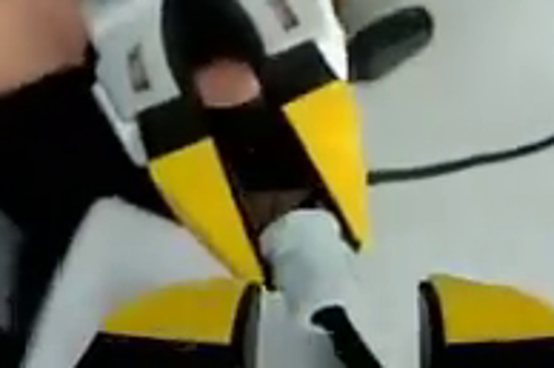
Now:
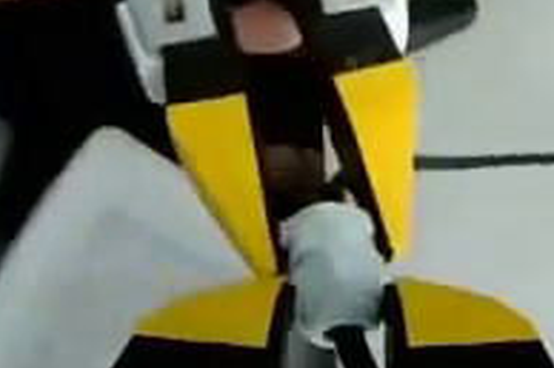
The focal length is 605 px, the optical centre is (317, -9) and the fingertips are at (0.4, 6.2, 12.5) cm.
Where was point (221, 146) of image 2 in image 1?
[200, 186]
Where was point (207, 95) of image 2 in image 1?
[179, 146]
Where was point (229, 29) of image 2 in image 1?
[193, 89]
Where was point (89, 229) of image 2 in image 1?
[101, 291]
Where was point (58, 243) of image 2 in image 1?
[72, 307]
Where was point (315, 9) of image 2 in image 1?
[261, 54]
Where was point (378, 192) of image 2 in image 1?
[337, 195]
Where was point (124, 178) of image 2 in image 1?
[125, 240]
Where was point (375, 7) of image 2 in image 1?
[311, 40]
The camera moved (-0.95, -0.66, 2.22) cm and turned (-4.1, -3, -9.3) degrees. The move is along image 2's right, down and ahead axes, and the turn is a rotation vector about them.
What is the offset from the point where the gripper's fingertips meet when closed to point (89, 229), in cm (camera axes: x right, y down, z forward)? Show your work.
In image 1: (101, 291)
Lens distortion: too large to triangulate
Estimated depth ~ 31.7 cm
Right of the camera ~ -13.3 cm
Down from the camera ~ 14.0 cm
From the fingertips = (right, down, depth) - fingertips = (-13.3, 14.0, 31.7) - (0.4, 6.2, 12.5) = (-13.7, 7.8, 19.2) cm
Between the fingers? no
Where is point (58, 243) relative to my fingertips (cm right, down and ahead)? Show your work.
In image 1: (72, 307)
Lens distortion: too large to triangulate
Estimated depth ~ 29.5 cm
Right of the camera ~ -14.5 cm
Down from the camera ~ 14.2 cm
From the fingertips = (right, down, depth) - fingertips = (-14.5, 14.2, 29.5) - (0.4, 6.2, 12.5) = (-14.9, 8.0, 17.0) cm
Between the fingers? no
